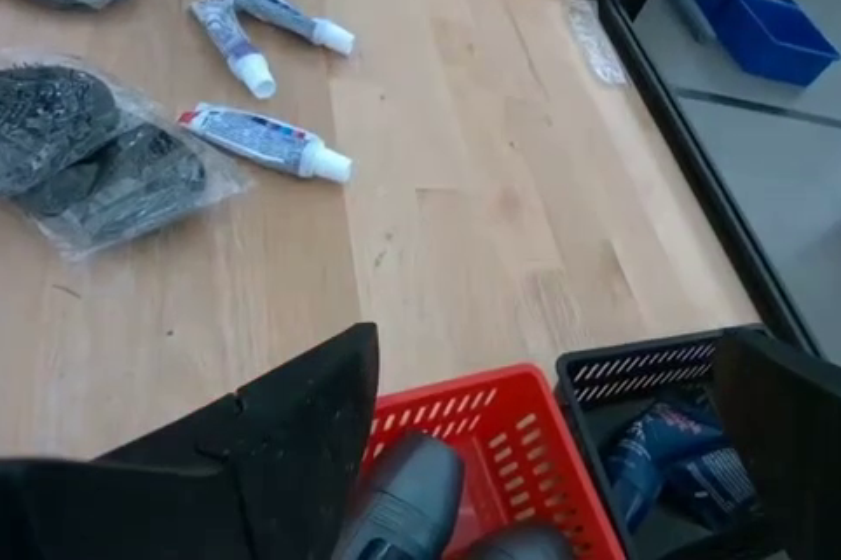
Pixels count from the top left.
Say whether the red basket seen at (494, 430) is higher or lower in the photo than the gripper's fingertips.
lower
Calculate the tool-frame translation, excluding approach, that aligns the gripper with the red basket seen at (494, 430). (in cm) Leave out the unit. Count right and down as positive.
(-0.7, 11.9)
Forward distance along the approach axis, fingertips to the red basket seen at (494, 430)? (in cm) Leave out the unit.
12.4
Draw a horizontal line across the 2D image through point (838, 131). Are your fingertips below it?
yes
